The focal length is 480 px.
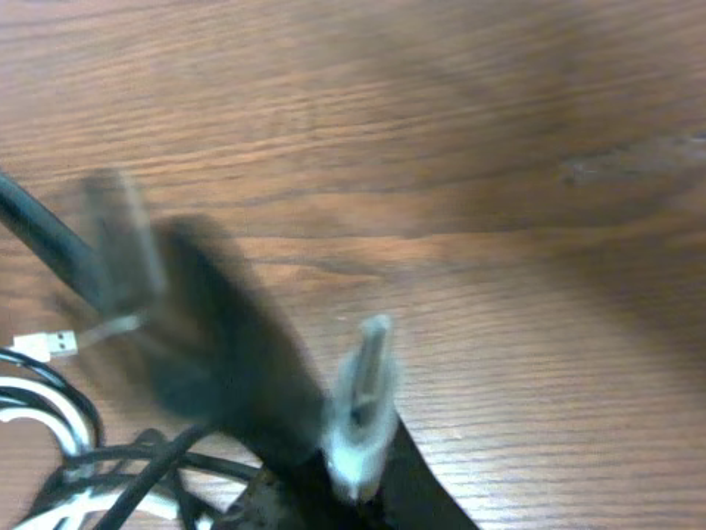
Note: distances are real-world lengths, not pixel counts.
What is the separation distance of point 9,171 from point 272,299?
0.20 meters

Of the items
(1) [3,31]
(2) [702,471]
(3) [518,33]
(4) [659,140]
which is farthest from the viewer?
(1) [3,31]

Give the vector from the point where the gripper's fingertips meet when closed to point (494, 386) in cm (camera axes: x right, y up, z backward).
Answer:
(7.3, -2.5, -14.2)

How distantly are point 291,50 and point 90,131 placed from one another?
14.0 cm

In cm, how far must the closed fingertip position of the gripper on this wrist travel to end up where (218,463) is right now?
17.8

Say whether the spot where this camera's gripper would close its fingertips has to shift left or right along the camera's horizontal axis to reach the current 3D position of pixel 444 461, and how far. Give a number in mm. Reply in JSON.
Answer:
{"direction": "right", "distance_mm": 49}

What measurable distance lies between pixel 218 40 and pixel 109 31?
3.18 inches

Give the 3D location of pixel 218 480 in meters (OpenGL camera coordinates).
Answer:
(-0.070, -0.112, -0.245)

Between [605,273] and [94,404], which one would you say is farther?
[94,404]

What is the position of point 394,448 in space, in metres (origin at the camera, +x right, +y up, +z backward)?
(0.006, -0.028, -0.073)

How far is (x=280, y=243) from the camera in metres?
0.27

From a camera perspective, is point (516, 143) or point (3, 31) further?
point (3, 31)

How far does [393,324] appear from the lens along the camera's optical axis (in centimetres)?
24.9

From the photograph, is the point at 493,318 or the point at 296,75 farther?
the point at 296,75

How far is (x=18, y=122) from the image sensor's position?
30.9 centimetres

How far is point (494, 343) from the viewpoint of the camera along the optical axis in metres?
0.24

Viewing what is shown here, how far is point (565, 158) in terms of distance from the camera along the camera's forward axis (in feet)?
0.82

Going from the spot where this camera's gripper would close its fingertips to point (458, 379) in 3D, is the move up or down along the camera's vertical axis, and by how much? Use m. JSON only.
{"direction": "down", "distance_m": 0.022}

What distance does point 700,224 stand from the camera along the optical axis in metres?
0.23

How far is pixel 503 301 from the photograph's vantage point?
0.797 ft

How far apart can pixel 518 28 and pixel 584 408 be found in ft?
0.67

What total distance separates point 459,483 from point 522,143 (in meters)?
0.17

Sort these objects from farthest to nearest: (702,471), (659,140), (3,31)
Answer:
(3,31), (659,140), (702,471)

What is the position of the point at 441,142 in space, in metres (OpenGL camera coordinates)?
(0.048, 0.067, -0.262)

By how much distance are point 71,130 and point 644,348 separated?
0.35 meters

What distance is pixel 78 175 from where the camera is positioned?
11.59 inches

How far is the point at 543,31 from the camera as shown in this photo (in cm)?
26.3
